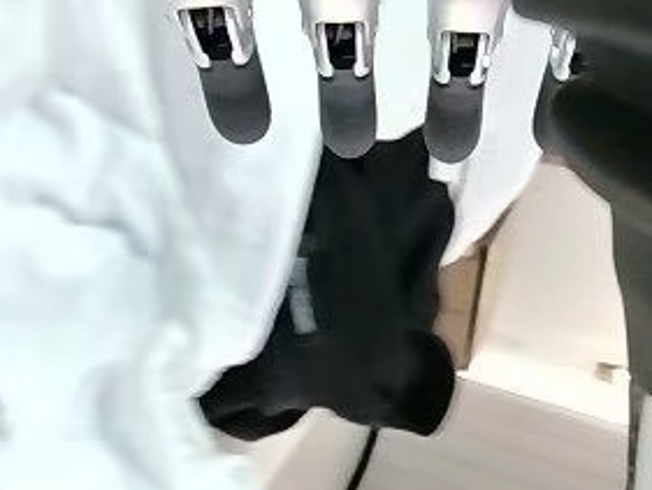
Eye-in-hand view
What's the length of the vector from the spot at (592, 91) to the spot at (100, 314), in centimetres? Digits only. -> 24.9
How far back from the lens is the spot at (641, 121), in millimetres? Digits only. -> 59
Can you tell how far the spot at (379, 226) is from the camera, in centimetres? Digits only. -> 33.8
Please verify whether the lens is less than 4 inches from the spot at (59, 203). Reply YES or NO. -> NO
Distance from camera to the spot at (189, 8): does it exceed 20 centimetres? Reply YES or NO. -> NO
